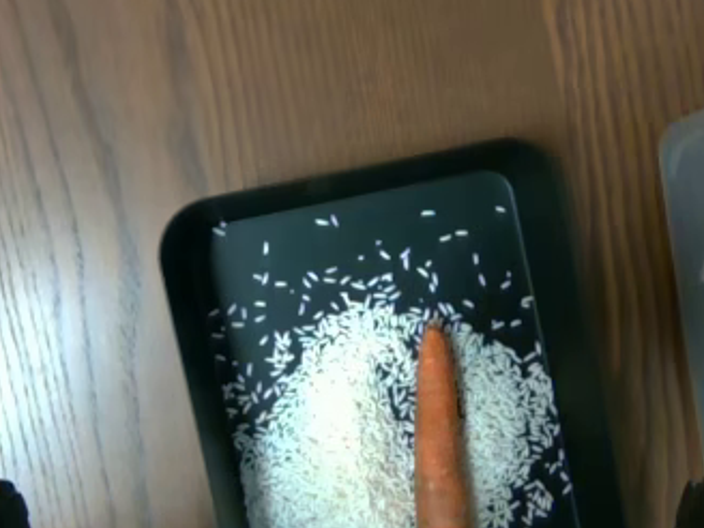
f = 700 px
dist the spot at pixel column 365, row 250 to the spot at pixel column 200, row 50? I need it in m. ~0.131 meters
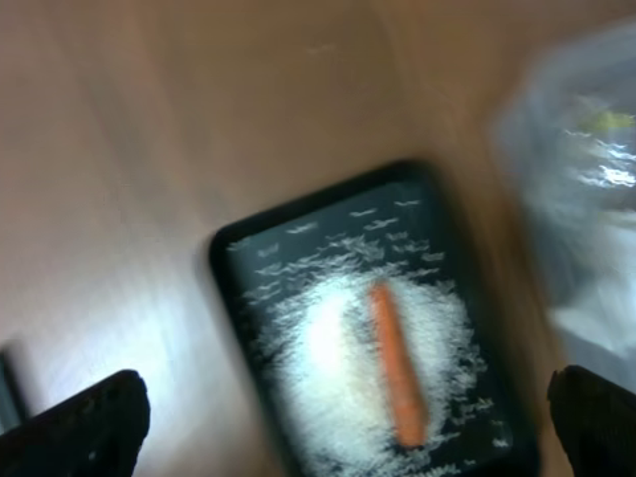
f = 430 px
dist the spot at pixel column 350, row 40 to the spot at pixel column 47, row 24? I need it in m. ~0.255 meters
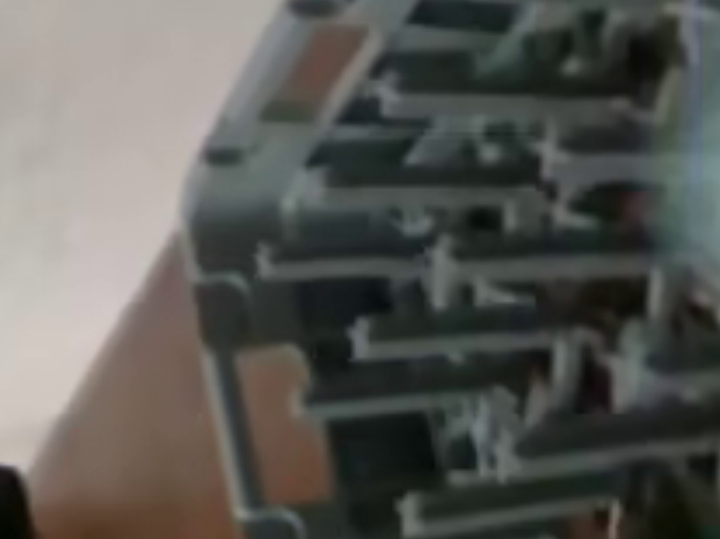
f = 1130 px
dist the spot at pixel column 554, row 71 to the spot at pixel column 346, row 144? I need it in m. ~0.086 meters
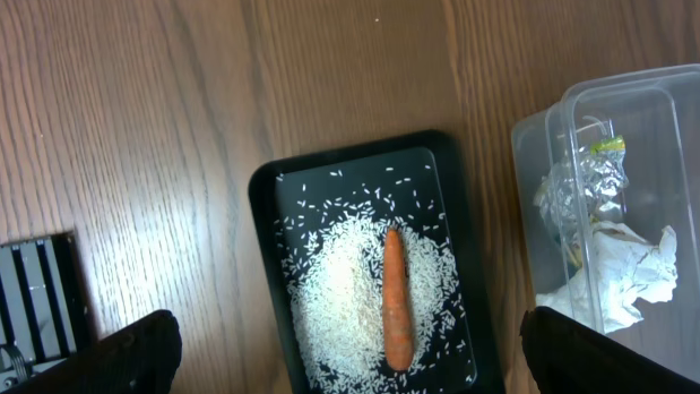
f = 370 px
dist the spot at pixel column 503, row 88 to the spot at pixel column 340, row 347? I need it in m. ~0.305 meters
